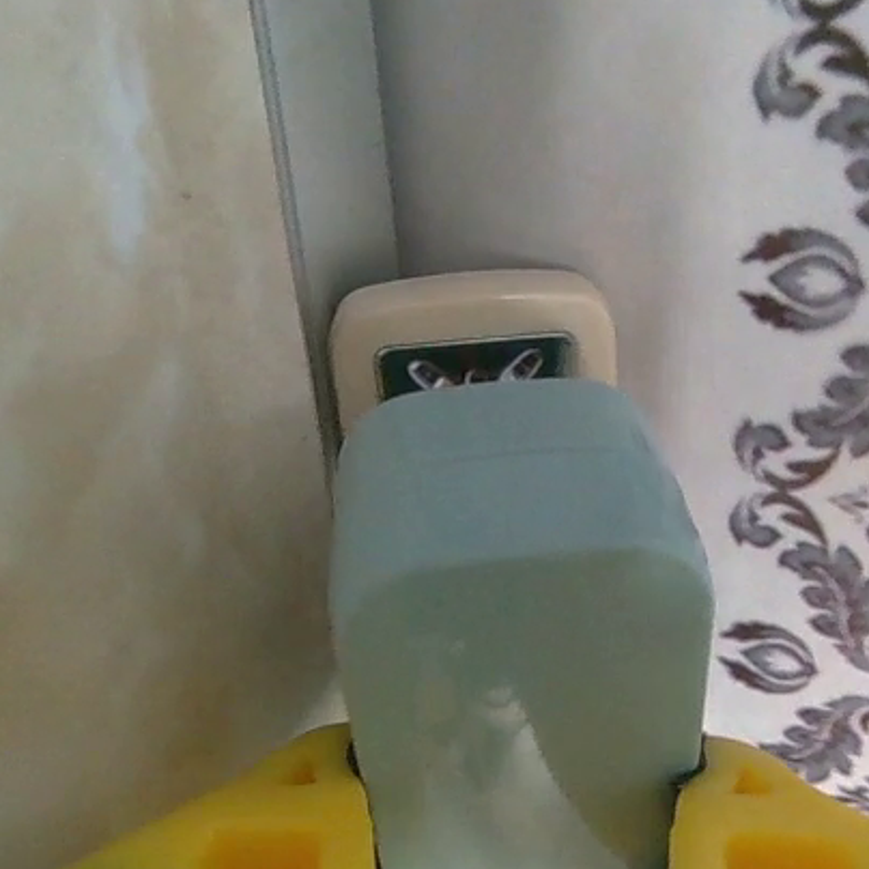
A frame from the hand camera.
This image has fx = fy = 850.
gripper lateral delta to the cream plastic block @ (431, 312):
1.2 cm to the left.
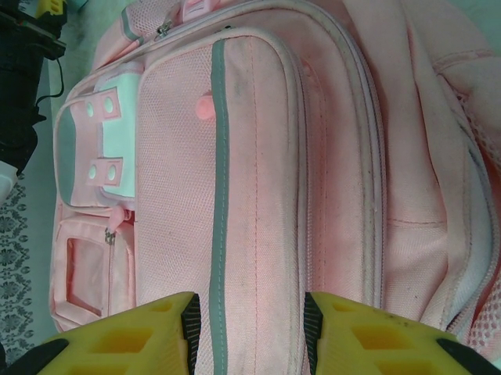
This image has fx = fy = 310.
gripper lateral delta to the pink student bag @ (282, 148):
1.5 cm to the right.
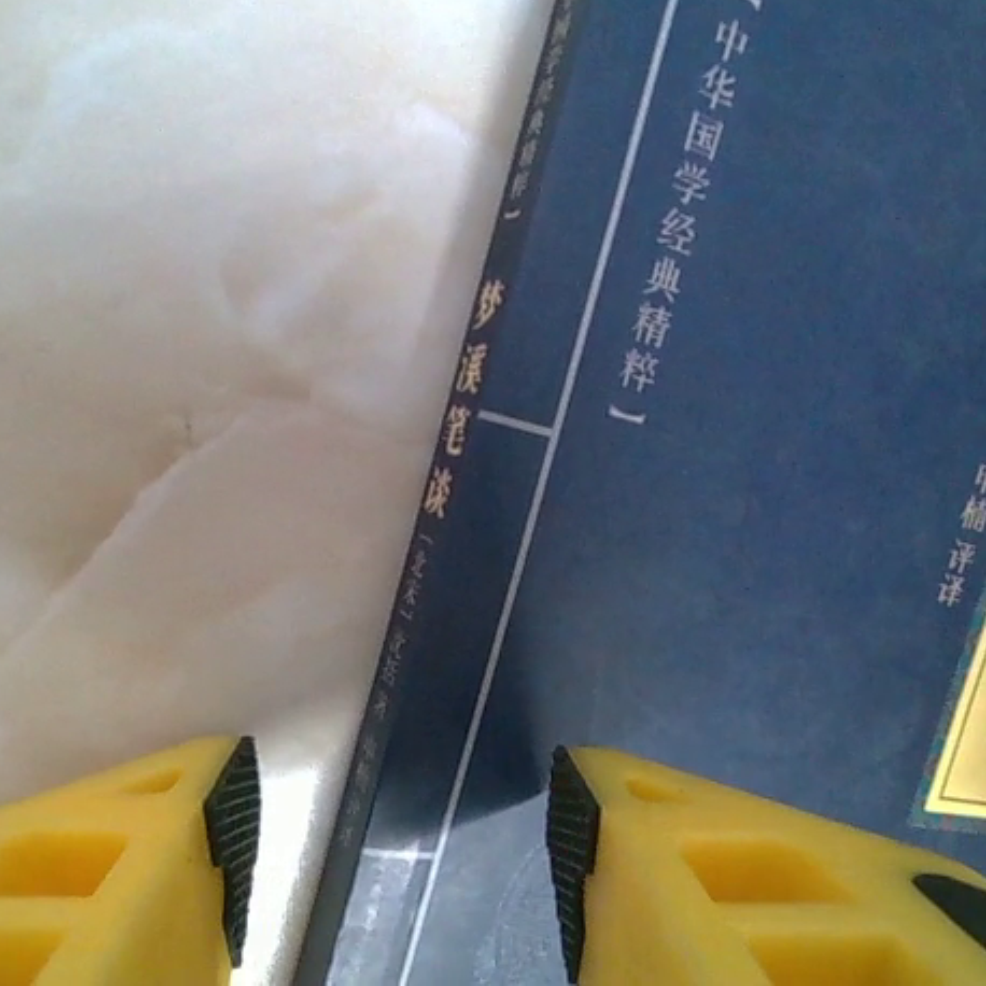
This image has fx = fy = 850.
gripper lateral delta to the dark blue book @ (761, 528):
4.5 cm to the right.
